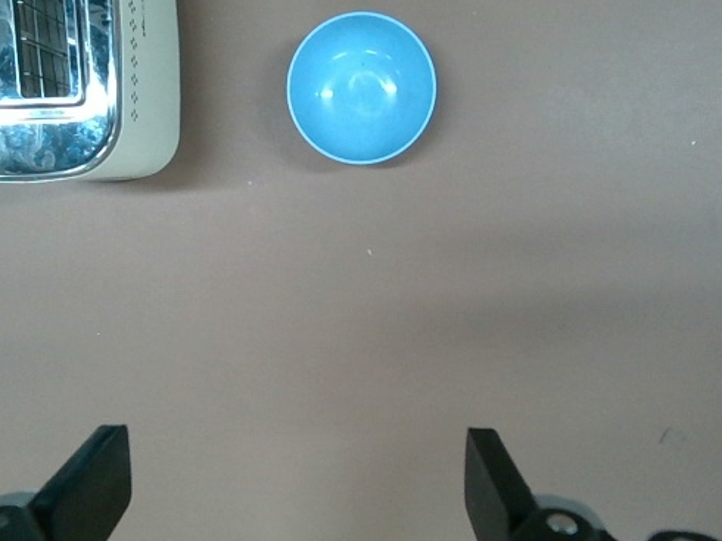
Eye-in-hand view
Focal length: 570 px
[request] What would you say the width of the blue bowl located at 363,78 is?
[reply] Somewhere near 13.7 cm.
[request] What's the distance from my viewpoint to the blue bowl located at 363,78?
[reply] That's 54.9 cm.
